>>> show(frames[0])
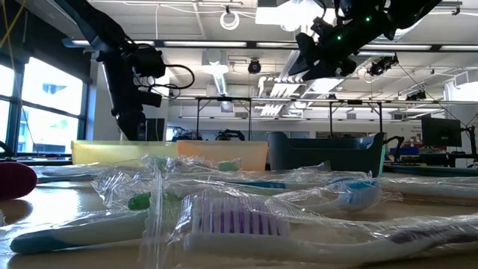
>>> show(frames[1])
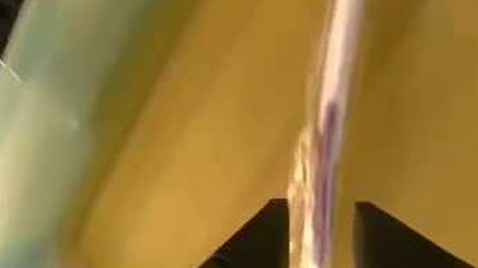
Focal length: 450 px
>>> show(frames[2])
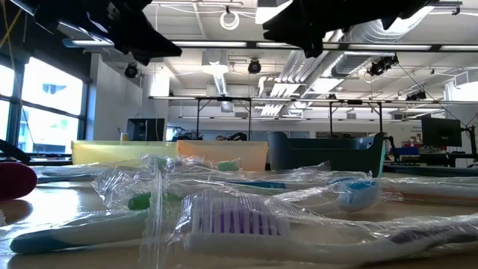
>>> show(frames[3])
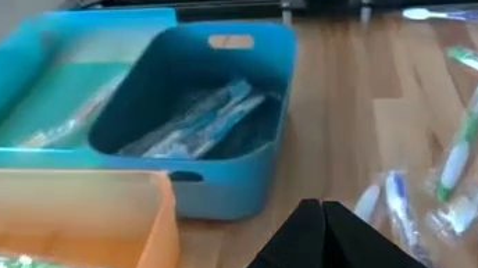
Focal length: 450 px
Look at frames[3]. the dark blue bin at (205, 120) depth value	42 cm.
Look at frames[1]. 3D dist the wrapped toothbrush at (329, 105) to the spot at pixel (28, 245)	14 cm.
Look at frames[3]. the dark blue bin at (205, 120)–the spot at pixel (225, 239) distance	12 cm.
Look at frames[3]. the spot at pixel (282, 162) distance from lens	41 cm.
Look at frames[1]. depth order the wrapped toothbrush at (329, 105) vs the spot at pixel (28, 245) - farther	The spot at pixel (28, 245).
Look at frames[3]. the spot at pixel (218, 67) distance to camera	49 cm.
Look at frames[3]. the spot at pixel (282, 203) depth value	37 cm.
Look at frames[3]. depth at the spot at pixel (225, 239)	35 cm.
